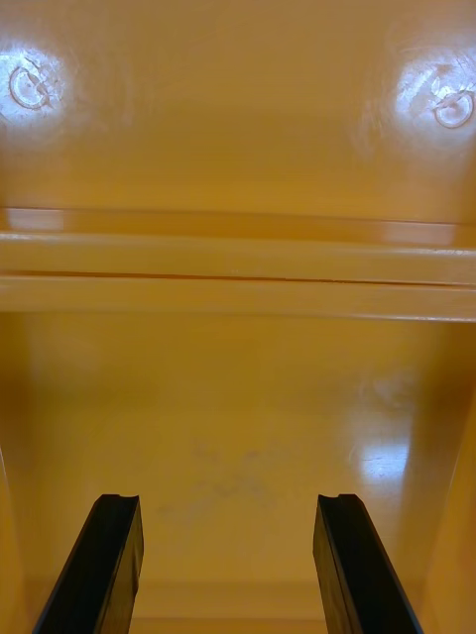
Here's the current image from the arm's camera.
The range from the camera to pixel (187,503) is 26.7 centimetres.
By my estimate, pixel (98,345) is 22.9 centimetres from the camera.
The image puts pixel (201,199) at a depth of 20.4 centimetres.
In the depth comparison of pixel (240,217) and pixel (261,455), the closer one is pixel (240,217).
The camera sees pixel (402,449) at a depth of 25.7 centimetres.
